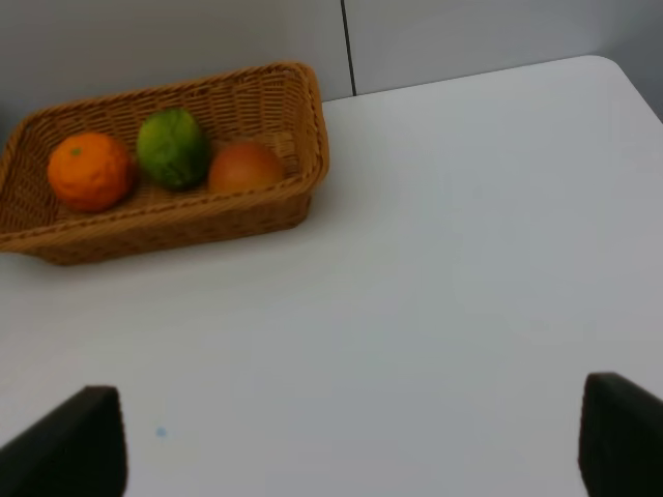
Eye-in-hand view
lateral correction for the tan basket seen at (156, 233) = Left.
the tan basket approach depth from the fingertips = 39 cm.
